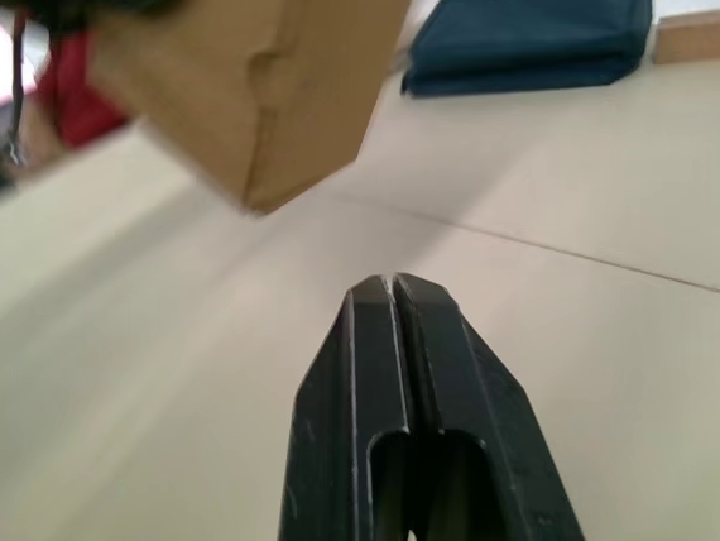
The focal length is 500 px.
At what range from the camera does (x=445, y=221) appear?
0.340 m

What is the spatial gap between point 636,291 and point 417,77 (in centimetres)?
35.2

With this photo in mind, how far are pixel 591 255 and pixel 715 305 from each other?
0.210ft

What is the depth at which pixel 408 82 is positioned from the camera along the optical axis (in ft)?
1.718

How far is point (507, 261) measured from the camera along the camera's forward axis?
0.965 ft

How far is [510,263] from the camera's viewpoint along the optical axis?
291 mm

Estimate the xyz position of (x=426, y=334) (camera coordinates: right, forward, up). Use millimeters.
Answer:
(9, 70, -9)

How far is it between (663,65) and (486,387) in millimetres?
475

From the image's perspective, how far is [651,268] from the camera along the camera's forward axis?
0.256 metres

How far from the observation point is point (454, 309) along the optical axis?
7.6cm

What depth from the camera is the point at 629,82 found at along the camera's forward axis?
41.7 centimetres

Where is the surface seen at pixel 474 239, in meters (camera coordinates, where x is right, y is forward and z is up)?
(0.073, 0.318, 0.020)

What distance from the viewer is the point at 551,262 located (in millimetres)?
281

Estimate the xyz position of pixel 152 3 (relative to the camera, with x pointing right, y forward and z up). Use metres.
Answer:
(-0.077, 0.179, 0.099)

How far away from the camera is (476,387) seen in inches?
2.51

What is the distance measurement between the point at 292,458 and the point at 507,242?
26.8cm
